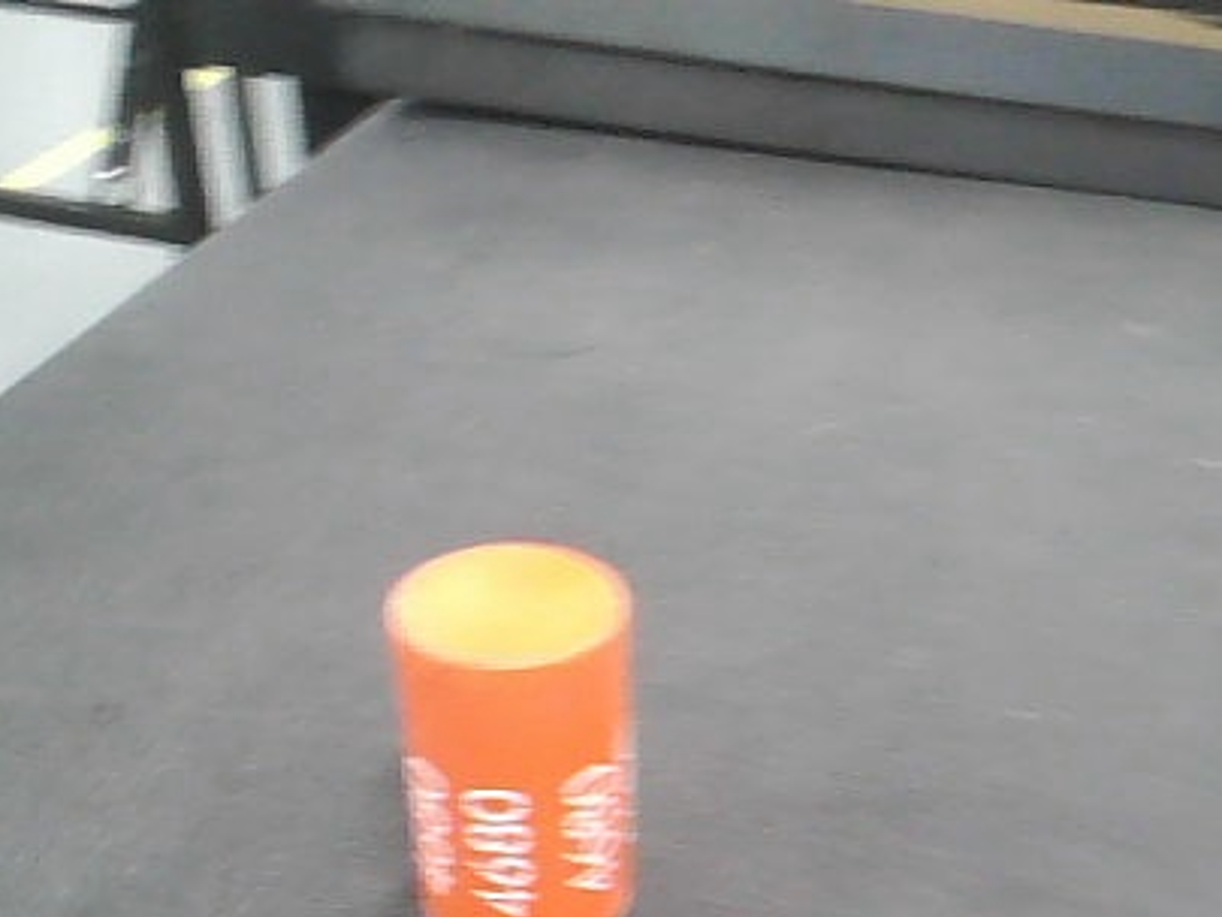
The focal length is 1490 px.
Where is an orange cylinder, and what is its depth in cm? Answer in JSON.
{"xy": [508, 631], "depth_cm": 27.8}
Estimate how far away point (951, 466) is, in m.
0.51
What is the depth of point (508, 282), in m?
0.60
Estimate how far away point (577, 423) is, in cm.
50.9
